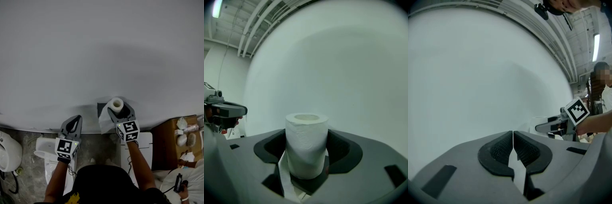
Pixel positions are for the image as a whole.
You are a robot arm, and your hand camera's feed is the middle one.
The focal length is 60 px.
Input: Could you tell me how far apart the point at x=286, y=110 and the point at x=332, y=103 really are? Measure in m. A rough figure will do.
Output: 0.13 m
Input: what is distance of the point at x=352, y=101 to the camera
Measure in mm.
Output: 95 mm
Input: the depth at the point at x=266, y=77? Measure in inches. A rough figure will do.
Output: 12 in
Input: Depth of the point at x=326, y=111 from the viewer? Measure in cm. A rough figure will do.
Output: 12 cm
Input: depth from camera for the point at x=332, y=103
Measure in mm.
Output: 114 mm
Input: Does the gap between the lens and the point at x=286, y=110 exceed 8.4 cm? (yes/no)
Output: yes
